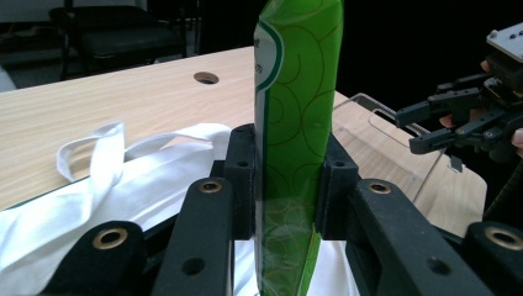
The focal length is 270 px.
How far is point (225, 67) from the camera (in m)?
0.583
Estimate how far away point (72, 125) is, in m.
0.347
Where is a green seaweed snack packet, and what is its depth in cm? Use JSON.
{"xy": [299, 32], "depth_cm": 6.8}
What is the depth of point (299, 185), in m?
0.086
